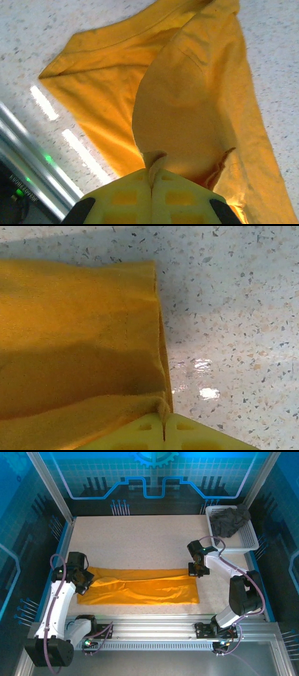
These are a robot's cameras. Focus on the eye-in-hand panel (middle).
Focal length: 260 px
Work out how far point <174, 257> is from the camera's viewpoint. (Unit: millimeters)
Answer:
128
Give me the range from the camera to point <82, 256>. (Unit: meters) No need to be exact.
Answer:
0.13
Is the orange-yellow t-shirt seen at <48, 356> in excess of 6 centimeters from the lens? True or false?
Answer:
True.
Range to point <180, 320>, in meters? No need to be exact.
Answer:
0.14
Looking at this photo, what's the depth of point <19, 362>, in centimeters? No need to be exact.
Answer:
13
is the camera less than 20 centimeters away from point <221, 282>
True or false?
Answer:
True.
